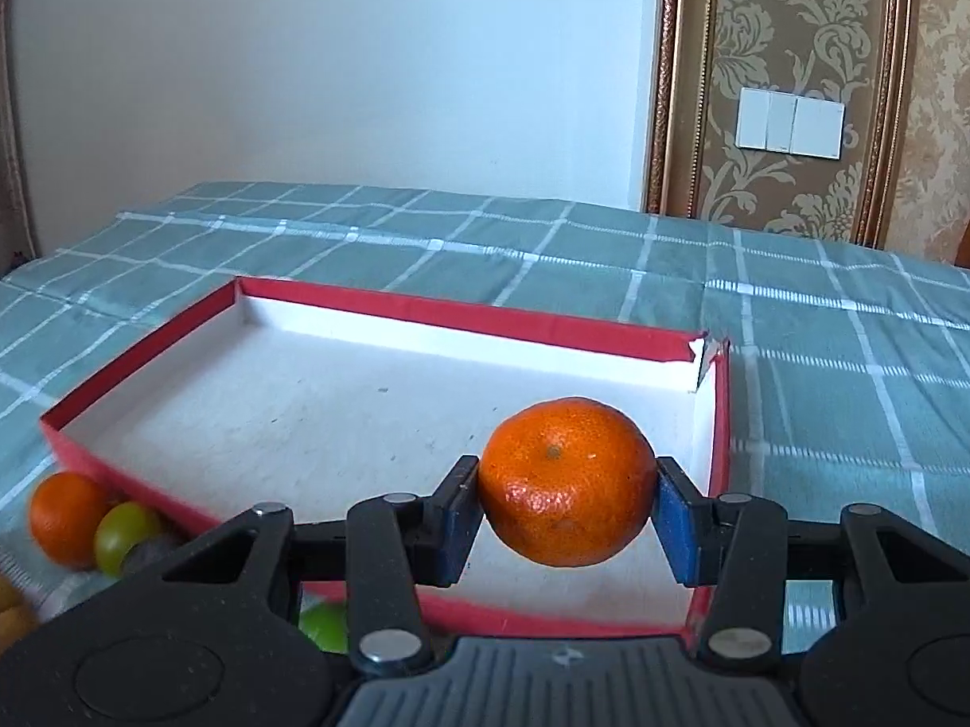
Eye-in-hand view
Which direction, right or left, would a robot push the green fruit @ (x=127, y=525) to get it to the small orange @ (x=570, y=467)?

right

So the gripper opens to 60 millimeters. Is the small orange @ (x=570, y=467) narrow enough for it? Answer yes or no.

yes

